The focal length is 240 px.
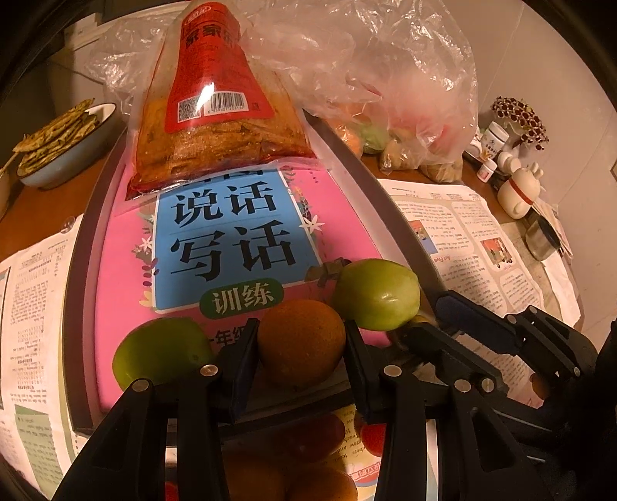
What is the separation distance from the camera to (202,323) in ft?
0.411

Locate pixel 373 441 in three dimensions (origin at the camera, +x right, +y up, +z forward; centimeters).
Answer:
(3.7, -9.4, 9.6)

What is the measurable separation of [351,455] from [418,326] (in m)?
0.087

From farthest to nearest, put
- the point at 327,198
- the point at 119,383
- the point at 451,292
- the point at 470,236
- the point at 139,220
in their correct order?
the point at 470,236, the point at 327,198, the point at 139,220, the point at 451,292, the point at 119,383

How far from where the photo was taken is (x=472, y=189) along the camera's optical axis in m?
0.309

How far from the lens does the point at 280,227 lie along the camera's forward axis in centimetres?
17.3

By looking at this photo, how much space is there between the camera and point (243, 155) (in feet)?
0.605

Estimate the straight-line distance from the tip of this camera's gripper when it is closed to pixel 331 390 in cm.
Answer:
4.0

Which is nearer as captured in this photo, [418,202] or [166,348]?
[166,348]

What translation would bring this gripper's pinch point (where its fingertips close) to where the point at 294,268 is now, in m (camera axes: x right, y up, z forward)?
(-0.006, 0.032, 0.025)

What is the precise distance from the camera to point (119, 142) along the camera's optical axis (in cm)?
16.9

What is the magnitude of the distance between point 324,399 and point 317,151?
0.226 m

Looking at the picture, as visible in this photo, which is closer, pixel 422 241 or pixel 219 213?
pixel 219 213

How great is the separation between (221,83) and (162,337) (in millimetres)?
195

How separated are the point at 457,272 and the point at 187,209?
248 mm

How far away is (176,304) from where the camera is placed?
128 millimetres

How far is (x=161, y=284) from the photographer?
13.2 cm

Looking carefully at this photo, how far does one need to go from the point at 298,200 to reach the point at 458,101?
8.09 inches

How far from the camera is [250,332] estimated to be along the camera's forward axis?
3.93 inches

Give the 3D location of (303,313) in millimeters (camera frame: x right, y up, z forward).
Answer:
(0, -21, 99)

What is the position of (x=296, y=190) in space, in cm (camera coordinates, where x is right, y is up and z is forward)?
(-0.7, 6.3, 19.9)

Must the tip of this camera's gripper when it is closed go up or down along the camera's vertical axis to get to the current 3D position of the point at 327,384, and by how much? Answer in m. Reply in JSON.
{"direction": "down", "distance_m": 0.029}

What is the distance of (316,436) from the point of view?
0.090 meters

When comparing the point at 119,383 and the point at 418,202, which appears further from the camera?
the point at 418,202

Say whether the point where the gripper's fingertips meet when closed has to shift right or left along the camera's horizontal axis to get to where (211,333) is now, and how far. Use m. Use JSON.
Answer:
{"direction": "left", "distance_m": 0.052}

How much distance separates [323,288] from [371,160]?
0.205m

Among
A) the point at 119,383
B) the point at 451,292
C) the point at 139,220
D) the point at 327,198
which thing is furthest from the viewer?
the point at 327,198
